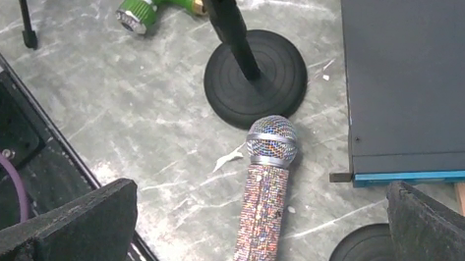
How far the fingers are from the glitter microphone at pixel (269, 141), in centimeters? Leave out the unit.
24.5

